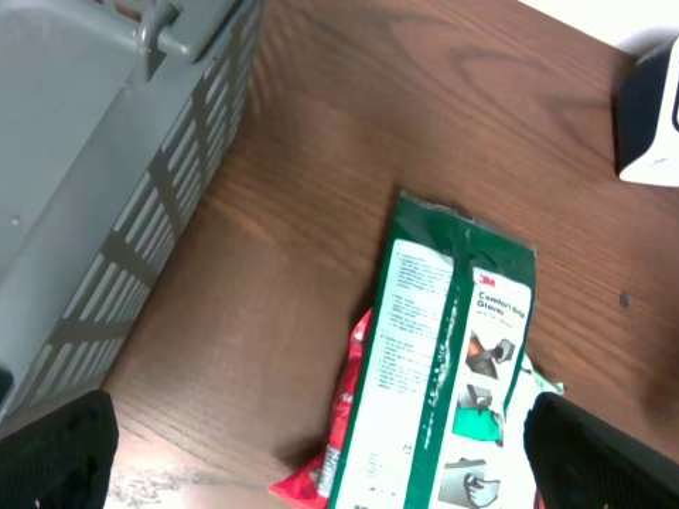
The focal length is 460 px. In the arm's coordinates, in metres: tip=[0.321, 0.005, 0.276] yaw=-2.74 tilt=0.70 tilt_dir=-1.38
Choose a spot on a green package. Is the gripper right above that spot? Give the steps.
Green package: at (422, 460)
Where the gripper would land: (252, 374)
Error right in the image ≈ 0.122 m
Error up in the image ≈ -0.058 m
Image right, in the arm's axes = (cos(yaw), sin(yaw)) = (cos(-2.74), sin(-2.74)) = (-0.920, -0.391)
Image up, in the arm's axes = (-sin(yaw), cos(yaw)) = (0.391, -0.920)
Move = error right * image right + error up * image up = 0.122 * (-0.920, -0.391) + (-0.058) * (0.391, -0.920) = (-0.135, 0.006) m
Target = tip + move = (0.321, 0.005) + (-0.135, 0.006) = (0.186, 0.011) m
Length of the move = sqrt((-0.135)^2 + 0.006^2) = 0.135 m
Lined up (within 0.02 m)? 0.135 >= 0.02, so no
